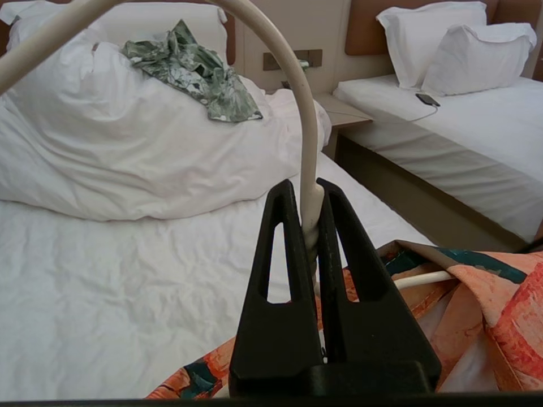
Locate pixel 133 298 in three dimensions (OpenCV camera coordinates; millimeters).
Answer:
(-272, 188, 723)

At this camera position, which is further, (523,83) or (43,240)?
(523,83)

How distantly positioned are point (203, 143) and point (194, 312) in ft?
1.391

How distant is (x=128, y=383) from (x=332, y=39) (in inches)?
74.08

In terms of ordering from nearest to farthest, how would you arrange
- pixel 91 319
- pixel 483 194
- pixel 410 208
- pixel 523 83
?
pixel 91 319
pixel 483 194
pixel 410 208
pixel 523 83

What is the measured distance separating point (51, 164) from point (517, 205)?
4.817 ft

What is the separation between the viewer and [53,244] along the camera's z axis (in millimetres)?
841

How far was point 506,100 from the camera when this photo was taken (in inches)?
72.19

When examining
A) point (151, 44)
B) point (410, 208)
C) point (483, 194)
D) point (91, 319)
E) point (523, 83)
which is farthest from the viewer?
point (523, 83)

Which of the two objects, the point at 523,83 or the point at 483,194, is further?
the point at 523,83

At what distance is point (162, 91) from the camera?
897mm

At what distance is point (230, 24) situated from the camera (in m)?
1.665

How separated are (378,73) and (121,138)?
1732 millimetres

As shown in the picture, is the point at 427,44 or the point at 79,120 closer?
the point at 79,120

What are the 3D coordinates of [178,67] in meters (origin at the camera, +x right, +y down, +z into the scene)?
(-0.238, -0.348, 0.948)

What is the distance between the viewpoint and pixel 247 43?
178.0 cm

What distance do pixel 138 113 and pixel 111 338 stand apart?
512 mm

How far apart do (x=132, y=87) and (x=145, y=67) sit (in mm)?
72

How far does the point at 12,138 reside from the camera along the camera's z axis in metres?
0.920

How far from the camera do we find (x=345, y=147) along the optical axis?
206.3 cm

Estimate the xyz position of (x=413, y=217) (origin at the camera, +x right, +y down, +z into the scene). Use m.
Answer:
(0.696, 0.073, 1.796)

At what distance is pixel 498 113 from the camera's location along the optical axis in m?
1.675

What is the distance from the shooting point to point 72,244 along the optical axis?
33.28 inches
